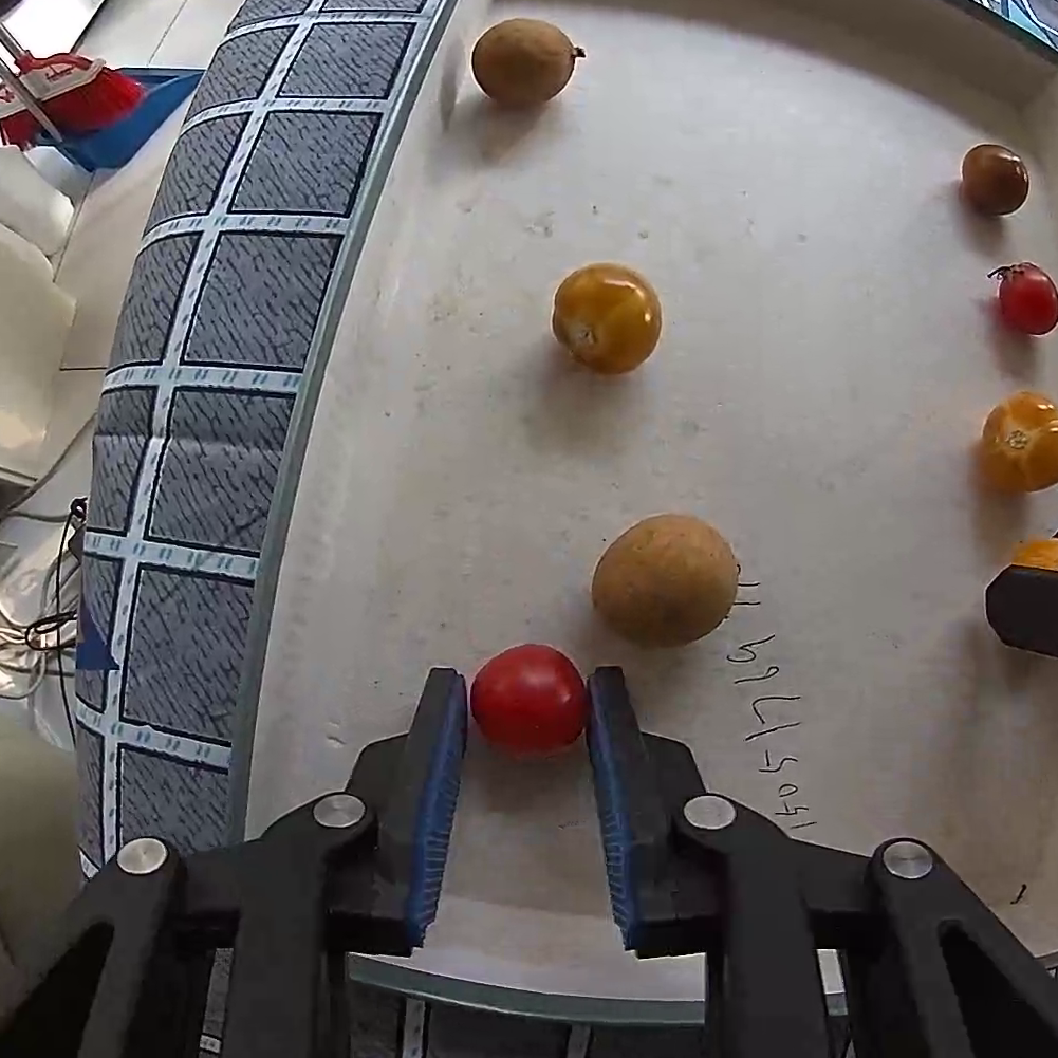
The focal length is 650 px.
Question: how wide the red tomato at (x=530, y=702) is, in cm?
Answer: 2.0 cm

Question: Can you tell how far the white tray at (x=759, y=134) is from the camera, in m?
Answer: 0.148 m

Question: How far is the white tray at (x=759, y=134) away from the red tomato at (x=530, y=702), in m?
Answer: 0.155 m

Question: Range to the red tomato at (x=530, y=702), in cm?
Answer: 10.8 cm

